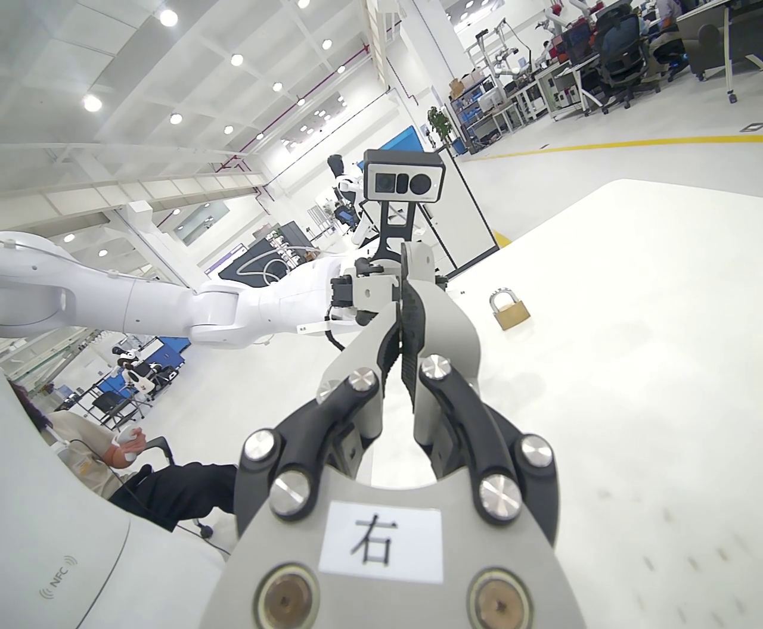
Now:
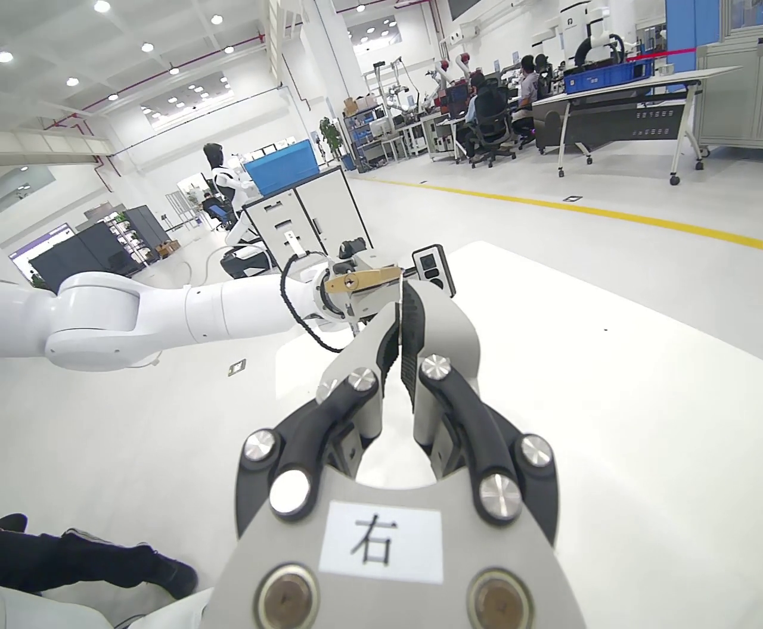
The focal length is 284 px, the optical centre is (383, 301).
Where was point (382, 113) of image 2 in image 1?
[491, 84]
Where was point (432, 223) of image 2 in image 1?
[558, 188]
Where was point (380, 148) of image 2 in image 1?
[492, 122]
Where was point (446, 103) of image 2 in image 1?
[564, 49]
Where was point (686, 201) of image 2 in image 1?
out of view
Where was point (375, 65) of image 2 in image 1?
[478, 36]
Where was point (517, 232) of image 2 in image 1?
[682, 180]
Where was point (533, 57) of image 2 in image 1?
out of view
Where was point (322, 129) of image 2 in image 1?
[430, 119]
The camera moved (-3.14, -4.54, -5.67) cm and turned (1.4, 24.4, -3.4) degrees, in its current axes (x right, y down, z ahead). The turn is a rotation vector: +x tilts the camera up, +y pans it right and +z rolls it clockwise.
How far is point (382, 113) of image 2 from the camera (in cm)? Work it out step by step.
In image 1: (491, 84)
Lens distortion: too large to triangulate
Depth ≈ 579.9 cm
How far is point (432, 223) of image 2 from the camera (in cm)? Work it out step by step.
In image 1: (558, 188)
Lens distortion: small
With the camera's turn undone = (558, 188) rotated by (-1.4, -24.4, 3.4) degrees = (423, 217)
Disparity in x = 423 − 432 = -9 px, too small to triangulate
Depth ≈ 300.6 cm
